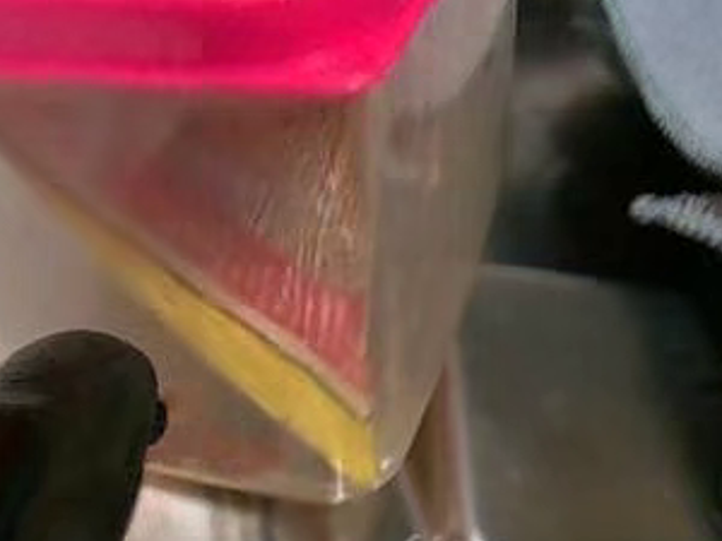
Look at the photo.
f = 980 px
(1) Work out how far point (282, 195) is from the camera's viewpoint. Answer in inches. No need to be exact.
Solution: The camera is 3 inches from point (282, 195).
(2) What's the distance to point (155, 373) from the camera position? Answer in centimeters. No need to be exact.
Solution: Around 11 centimeters.
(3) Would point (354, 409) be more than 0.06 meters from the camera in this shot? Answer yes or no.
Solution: yes
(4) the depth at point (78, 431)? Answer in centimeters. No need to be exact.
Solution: About 8 centimeters from the camera.
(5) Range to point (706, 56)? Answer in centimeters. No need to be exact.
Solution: Close to 21 centimeters.
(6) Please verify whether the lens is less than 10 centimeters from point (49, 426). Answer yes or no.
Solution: yes
